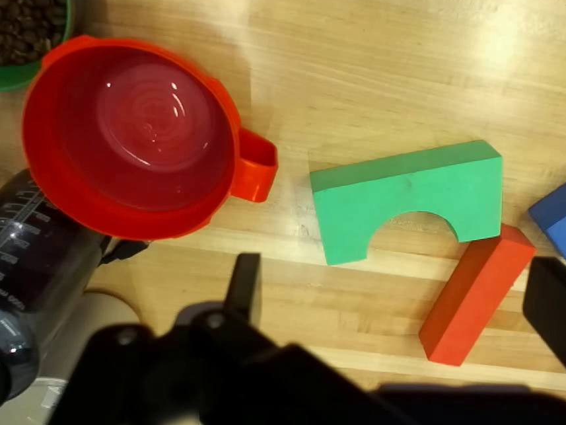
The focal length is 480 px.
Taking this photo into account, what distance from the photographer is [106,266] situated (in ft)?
1.516

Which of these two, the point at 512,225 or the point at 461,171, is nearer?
the point at 461,171

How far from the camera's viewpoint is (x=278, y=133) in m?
0.401

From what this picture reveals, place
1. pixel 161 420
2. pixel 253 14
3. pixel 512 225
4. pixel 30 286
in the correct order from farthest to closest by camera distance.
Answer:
1. pixel 512 225
2. pixel 253 14
3. pixel 30 286
4. pixel 161 420

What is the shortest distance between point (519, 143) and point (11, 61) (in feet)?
1.324

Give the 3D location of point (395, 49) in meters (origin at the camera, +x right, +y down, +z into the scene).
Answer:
(0.086, -0.125, 0.370)

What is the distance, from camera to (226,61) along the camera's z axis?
372 mm

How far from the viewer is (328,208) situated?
0.396 meters

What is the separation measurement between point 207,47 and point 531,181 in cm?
30.1

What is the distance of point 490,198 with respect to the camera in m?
0.390

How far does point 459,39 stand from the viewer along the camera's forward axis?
36.7cm

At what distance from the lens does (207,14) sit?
356 mm

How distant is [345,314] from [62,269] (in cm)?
27.4

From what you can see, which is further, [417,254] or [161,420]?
[417,254]

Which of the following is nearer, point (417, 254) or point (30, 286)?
point (30, 286)

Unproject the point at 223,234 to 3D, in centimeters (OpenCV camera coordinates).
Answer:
(-5.4, 2.0, 44.7)

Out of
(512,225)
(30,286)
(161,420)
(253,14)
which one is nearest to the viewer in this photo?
(161,420)

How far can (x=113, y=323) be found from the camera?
453mm

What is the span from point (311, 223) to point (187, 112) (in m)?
0.147

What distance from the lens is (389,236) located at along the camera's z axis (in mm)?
450

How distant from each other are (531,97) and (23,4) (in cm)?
38.6

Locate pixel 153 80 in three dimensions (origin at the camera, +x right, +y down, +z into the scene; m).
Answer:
(-0.096, -0.098, 0.367)

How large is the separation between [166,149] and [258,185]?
0.287 feet
